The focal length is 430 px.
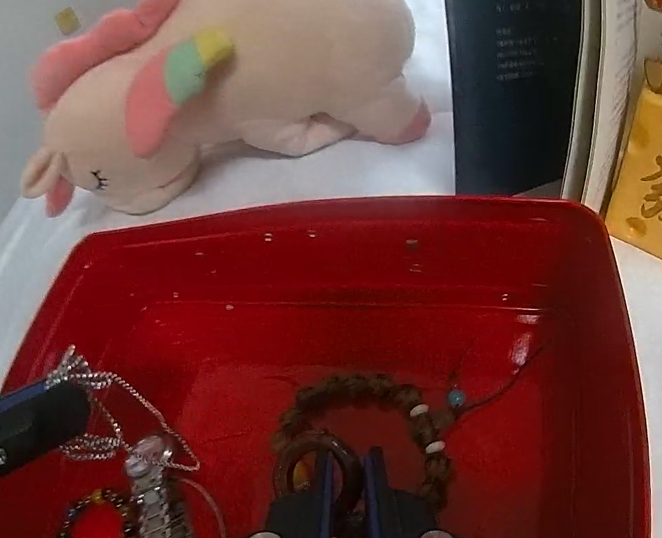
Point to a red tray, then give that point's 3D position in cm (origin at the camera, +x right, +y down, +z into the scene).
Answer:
(620, 378), at (8.0, 2.7, 9.6)

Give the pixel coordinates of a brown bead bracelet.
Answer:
(383, 398)

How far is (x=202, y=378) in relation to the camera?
208mm

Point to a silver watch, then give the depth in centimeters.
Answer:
(157, 517), 14.6 centimeters

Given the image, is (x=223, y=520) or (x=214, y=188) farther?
(x=214, y=188)

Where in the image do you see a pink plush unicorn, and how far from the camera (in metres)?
[223,78], 0.234 metres

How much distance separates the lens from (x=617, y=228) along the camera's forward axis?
19.8cm

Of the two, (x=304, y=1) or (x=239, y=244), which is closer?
(x=239, y=244)

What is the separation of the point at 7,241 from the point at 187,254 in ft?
1.291

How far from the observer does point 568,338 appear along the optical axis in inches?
6.02

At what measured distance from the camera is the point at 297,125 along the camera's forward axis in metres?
0.286

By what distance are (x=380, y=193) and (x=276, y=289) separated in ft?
0.315

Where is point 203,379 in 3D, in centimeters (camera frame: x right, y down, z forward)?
(-6.6, 5.5, 20.7)

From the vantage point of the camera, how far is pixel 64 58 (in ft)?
0.748

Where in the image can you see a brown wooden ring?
(310, 458)

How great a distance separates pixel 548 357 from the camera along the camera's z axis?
161 mm

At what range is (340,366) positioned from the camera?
0.191 metres

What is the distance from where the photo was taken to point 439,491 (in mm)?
139

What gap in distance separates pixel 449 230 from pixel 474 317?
0.050 metres

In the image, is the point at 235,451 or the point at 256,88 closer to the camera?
the point at 235,451

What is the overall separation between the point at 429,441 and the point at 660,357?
0.118 meters

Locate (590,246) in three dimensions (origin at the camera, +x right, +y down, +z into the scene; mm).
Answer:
(87, -11, 126)

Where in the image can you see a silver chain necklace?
(104, 392)
